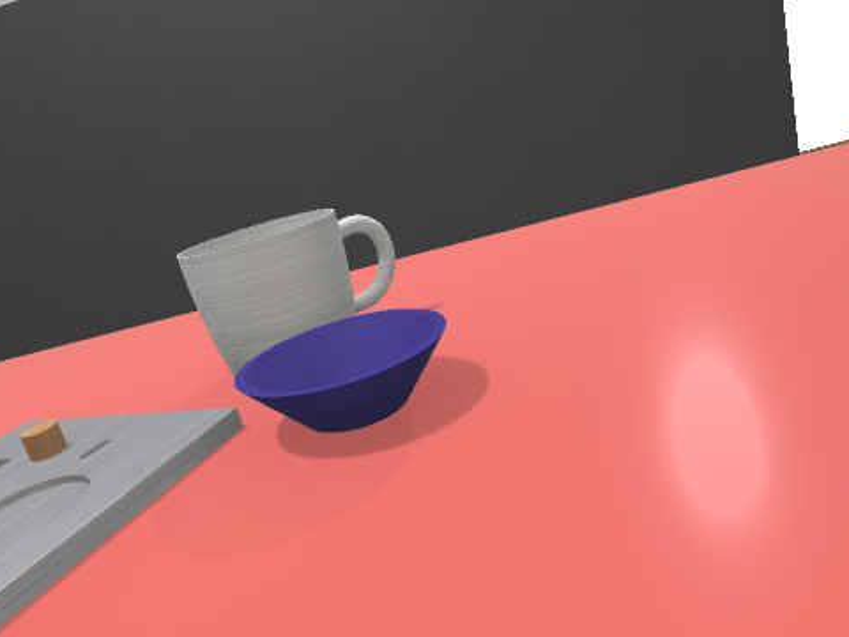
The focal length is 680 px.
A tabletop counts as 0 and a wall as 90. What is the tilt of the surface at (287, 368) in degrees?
50°
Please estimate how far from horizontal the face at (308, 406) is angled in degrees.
50°
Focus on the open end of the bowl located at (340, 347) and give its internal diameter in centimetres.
8.2 centimeters
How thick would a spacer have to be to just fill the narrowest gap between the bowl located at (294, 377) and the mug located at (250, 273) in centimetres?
1.0 centimeters
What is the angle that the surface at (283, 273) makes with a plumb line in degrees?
2°
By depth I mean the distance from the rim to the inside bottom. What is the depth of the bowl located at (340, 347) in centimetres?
2.5 centimeters
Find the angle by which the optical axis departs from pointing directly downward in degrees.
74°
